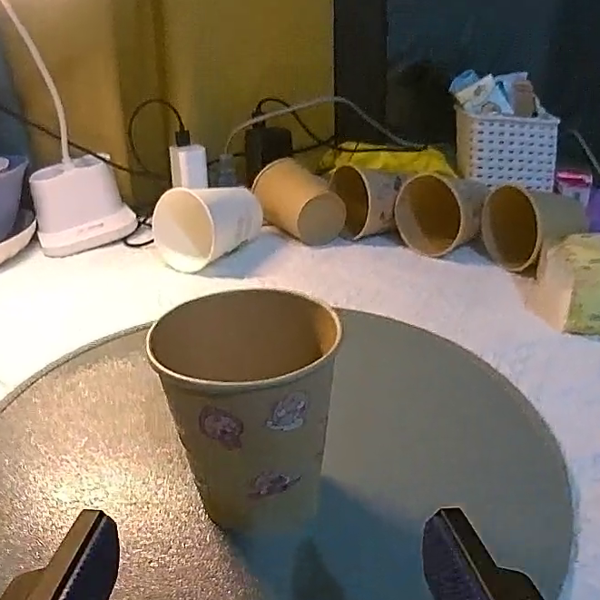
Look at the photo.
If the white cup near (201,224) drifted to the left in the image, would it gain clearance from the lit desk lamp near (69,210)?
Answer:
No
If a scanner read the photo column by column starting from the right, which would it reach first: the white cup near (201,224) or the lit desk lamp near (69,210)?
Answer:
The white cup
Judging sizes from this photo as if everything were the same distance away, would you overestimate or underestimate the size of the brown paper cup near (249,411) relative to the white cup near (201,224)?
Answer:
Overestimate
